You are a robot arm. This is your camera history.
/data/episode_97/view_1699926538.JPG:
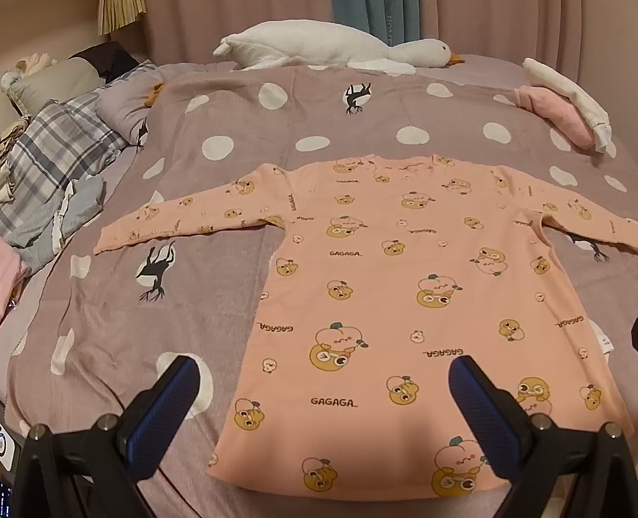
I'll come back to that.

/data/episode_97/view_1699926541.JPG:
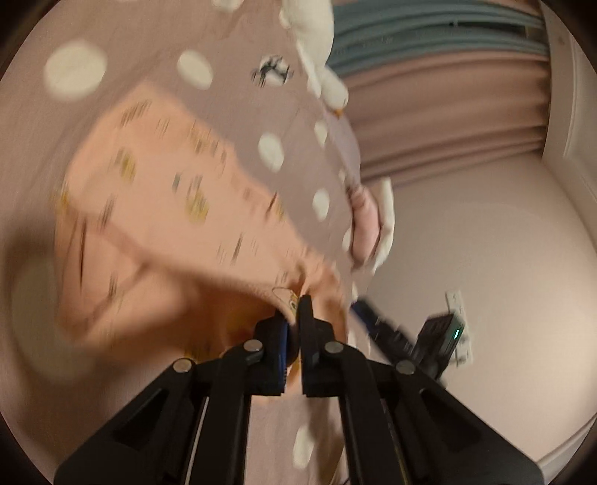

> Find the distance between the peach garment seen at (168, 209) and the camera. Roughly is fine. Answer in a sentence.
The peach garment seen at (168, 209) has a depth from the camera of 0.16 metres.
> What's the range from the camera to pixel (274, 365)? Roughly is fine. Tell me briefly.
The distance from the camera to pixel (274, 365) is 0.07 metres.
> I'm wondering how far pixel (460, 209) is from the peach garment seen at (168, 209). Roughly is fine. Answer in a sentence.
The 3D distance between the peach garment seen at (168, 209) and pixel (460, 209) comes to 1.63 metres.
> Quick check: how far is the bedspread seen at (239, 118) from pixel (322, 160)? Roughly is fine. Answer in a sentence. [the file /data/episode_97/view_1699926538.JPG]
Measured in 3D, the distance from the bedspread seen at (239, 118) to pixel (322, 160) is 0.25 metres.
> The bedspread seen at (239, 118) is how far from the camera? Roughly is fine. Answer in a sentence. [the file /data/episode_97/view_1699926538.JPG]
The camera's distance to the bedspread seen at (239, 118) comes out to 0.59 metres.
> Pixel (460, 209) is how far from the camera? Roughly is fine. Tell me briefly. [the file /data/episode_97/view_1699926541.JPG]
The depth at pixel (460, 209) is 1.25 metres.
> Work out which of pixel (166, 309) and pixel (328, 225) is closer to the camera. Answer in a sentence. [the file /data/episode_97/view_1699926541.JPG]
Between pixel (166, 309) and pixel (328, 225), the one that comes first in depth is pixel (166, 309).
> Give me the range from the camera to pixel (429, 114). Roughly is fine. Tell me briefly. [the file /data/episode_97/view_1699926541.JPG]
Measured from the camera, pixel (429, 114) is 1.09 metres away.
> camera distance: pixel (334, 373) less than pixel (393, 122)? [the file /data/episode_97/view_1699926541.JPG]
yes
